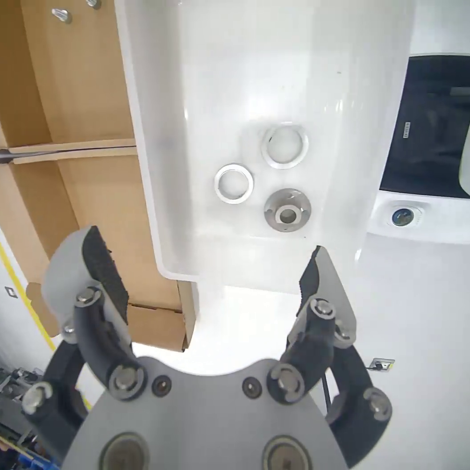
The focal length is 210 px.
### With the gripper opened to 0.03 m, will the metal flanged bushing located at column 287, row 208 fit between the fingers?
no

### Work out how far the metal flanged bushing located at column 287, row 208 is from the camera's viewpoint. Roughly is fine.
about 0.25 m

